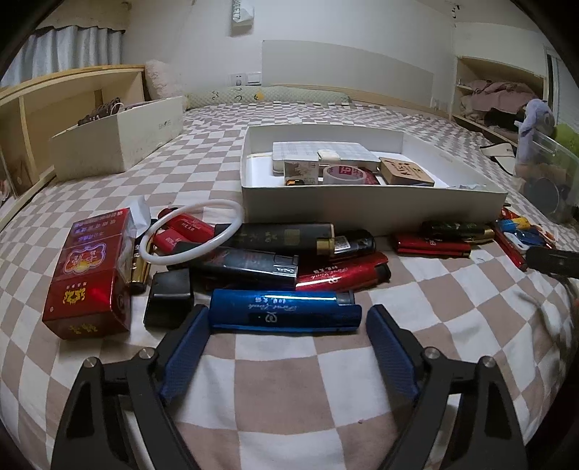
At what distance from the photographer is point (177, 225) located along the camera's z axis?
166mm

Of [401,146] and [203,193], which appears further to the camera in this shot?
[401,146]

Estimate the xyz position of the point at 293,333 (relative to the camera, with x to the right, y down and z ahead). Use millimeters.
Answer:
(3, 44, 109)

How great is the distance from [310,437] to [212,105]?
4.057 feet

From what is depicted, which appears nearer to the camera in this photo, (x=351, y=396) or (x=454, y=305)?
(x=351, y=396)

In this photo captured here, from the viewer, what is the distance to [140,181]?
0.27m

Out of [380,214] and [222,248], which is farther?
[380,214]

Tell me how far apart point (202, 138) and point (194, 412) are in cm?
53.8

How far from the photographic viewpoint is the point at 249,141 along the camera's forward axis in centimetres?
32.5

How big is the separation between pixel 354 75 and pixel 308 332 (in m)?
1.46

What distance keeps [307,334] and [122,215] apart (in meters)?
0.14

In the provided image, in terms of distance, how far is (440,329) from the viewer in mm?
101

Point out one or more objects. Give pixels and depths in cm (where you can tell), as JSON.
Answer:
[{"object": "headboard", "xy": [347, 69], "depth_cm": 97.5}, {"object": "red cigarette pack", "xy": [90, 271]}, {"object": "blue lighter", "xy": [286, 311], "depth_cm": 10.8}, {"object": "checked bedspread", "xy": [290, 398], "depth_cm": 8.0}, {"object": "white ring", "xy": [192, 231]}, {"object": "white box", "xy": [373, 206], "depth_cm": 15.2}]

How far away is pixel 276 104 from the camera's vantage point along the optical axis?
887 mm

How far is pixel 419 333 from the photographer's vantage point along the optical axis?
0.334 ft

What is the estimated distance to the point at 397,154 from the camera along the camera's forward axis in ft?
1.27

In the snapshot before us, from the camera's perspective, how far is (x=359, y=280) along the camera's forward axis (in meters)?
0.13

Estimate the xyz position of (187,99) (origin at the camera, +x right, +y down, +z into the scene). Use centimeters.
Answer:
(-52.6, -78.4, 90.1)
